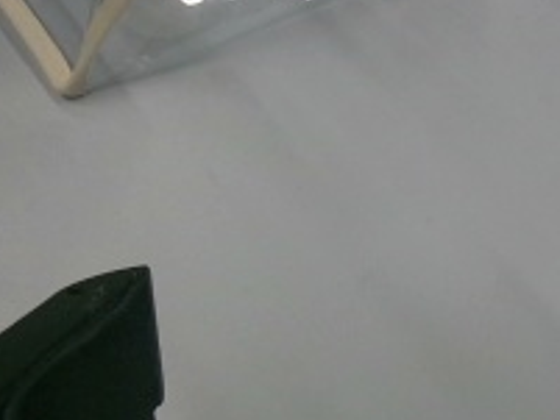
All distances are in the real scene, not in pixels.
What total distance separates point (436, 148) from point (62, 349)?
0.216 m

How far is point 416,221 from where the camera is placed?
23.9 centimetres

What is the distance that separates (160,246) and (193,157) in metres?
0.045

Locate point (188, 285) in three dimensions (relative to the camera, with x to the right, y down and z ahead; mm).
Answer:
(-32, 28, 228)

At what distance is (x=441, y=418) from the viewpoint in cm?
19.1

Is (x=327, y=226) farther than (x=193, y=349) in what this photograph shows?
Yes

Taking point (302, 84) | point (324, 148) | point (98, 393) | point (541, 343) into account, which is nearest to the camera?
point (98, 393)

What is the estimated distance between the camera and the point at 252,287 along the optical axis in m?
0.226

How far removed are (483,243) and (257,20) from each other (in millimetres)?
164

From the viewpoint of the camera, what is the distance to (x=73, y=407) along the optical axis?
0.234ft

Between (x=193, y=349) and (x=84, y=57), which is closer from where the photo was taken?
(x=193, y=349)

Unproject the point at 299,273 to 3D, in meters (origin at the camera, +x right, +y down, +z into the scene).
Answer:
(0.008, 0.024, 0.228)

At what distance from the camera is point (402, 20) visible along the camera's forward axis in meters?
0.315

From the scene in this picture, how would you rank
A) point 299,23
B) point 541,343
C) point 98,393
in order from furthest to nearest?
point 299,23, point 541,343, point 98,393

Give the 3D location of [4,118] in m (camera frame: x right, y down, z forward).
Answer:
(-0.114, -0.038, 0.283)

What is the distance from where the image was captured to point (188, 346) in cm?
21.4

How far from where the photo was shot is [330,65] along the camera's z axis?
11.67 inches

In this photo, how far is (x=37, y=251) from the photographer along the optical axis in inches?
9.50

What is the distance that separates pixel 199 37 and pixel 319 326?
165 mm

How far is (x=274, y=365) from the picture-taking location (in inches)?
8.15

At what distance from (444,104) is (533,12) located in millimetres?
93

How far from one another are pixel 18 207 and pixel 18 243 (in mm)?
17
